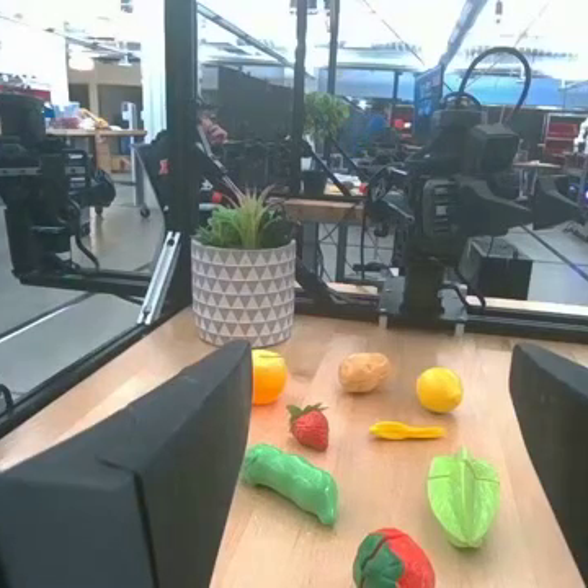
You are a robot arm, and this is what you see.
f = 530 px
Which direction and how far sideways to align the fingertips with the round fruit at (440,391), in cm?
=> Right by 9.7 centimetres.
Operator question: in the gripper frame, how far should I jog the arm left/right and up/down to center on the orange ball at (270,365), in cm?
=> Left by 6.6 centimetres / down by 19.1 centimetres.
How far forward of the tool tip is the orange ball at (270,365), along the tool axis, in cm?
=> About 36.0 centimetres.
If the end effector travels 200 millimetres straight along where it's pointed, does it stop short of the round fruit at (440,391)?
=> Yes.
